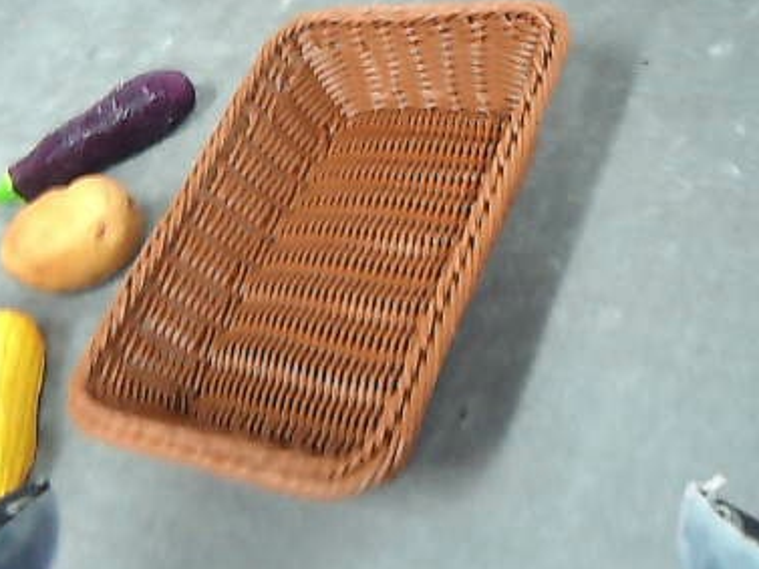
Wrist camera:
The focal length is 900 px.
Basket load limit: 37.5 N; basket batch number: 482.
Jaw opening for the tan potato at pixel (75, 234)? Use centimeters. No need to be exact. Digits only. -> 9
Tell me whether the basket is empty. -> Yes, it's empty.
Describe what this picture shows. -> An empty brown woven basket sits on a grey surface, with a purple eggplant, a tan potato and a long yellow item to its left and gripper tips at the lower edges.
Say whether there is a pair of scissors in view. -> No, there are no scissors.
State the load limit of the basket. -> 37.5 N
